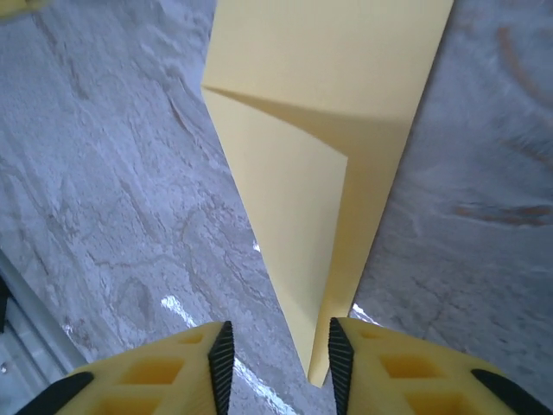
Input: Depth of the spot at pixel (215, 239) from the viewer?
A) 7 centimetres
B) 15 centimetres
Output: B) 15 centimetres
Input: Distance from camera: which is greater, the spot at pixel (374, 231) or the spot at pixel (154, 128)?
A) the spot at pixel (374, 231)
B) the spot at pixel (154, 128)
Output: B) the spot at pixel (154, 128)
Input: Is the spot at pixel (482, 341) set back farther from the camera than the spot at pixel (220, 209)?
A) No
B) Yes
Output: A) No
Input: Less than 7 centimetres between the lens and the spot at pixel (397, 138)?
A) No
B) Yes
Output: A) No
